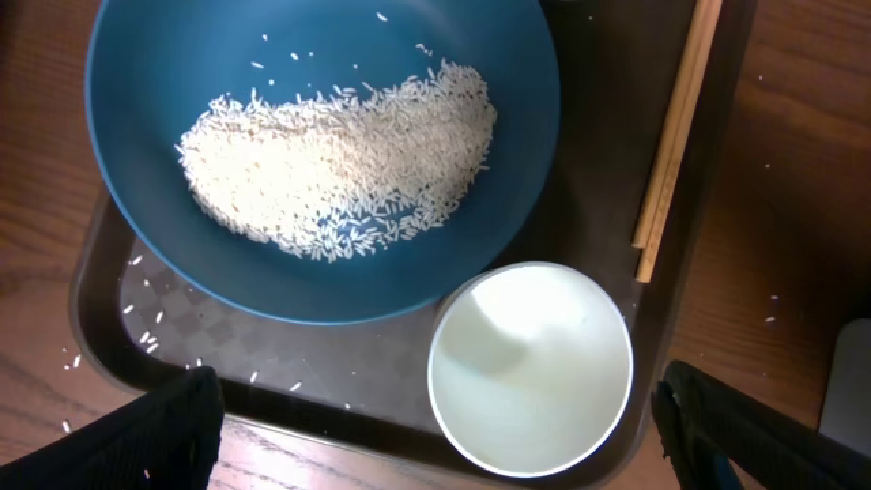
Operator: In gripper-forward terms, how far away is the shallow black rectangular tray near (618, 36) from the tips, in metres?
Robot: approx. 0.210 m
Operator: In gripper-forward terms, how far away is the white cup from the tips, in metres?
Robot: approx. 0.122 m
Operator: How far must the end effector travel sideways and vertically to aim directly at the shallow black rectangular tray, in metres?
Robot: right 0.107 m, up 0.075 m
